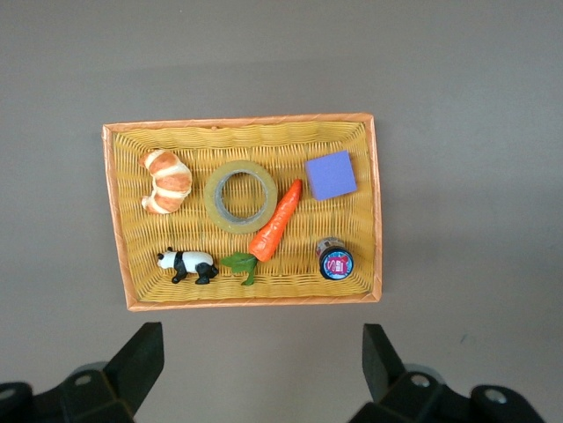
From the wrist camera's view, which side of the tape faces away from the gripper: right or left?
left
If I flick the croissant sideways toward whichever left-or-right border of the image is closest, does it go right or left?
left
With respect to the tape, does a leftward slide of the gripper in the camera image move it away from it or toward it?
toward it
If a wipe transition reveals the image starting from the right edge, is the gripper revealed before or after the croissant?
before
